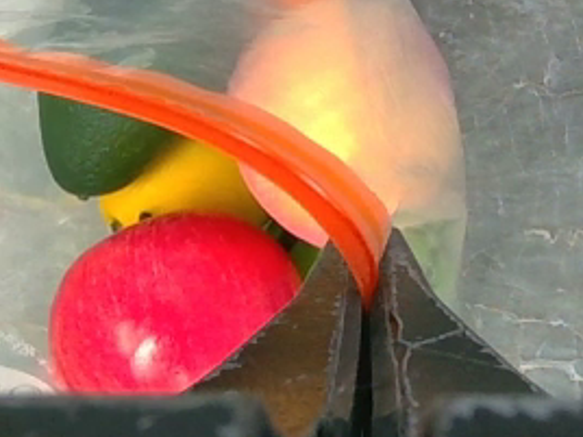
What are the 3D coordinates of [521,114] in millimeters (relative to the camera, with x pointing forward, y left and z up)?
(373, -103, 47)

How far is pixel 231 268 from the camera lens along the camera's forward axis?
10.48 inches

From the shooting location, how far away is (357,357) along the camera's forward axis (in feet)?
0.320

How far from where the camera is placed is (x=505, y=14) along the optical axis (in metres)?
0.365

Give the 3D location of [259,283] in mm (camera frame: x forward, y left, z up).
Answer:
(267, 9, -20)

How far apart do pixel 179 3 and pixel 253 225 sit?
4.64 inches

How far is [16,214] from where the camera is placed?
37.8cm

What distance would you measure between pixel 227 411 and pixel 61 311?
0.247 m

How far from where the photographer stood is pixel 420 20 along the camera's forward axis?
0.366 m

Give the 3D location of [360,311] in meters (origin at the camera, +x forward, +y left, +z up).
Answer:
(0.109, -0.009, -0.012)

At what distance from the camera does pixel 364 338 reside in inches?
4.11

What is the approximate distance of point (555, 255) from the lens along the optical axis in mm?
384

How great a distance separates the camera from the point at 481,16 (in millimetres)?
365

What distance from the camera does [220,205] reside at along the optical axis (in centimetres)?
28.8
